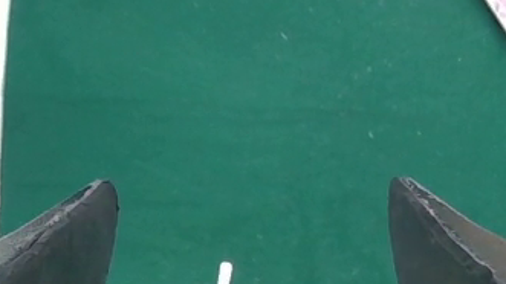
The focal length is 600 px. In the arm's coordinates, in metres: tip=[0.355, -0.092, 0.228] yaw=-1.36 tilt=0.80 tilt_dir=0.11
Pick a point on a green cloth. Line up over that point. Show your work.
Green cloth: at (251, 38)
Spot straight below the gripper: (228, 114)
Gap right in the image: about 0.014 m
Gap up in the image: about 0.045 m
Image right, in the arm's axes = (cos(yaw), sin(yaw)) = (cos(-1.36), sin(-1.36)) = (0.209, -0.978)
Image up, in the arm's axes = (-sin(yaw), cos(yaw)) = (0.978, 0.209)
Move = gap right * image right + gap up * image up = 0.014 * (0.209, -0.978) + 0.045 * (0.978, 0.209) = (0.047, -0.004) m
New position = tip + move = (0.355, -0.092) + (0.047, -0.004) = (0.402, -0.096) m
Distance to move = sqrt(0.047^2 + (-0.004)^2) = 0.047 m
Lined up before moving (within 0.02 m)? 0.047 >= 0.02, so no
